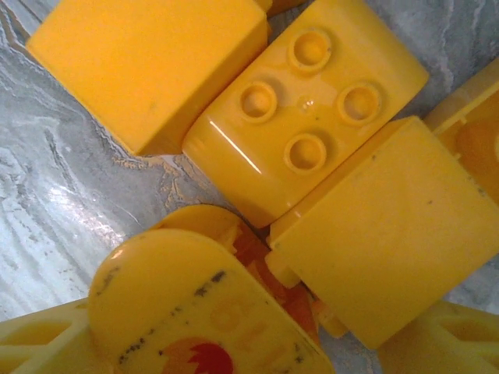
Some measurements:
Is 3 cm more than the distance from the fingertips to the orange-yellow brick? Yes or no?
no
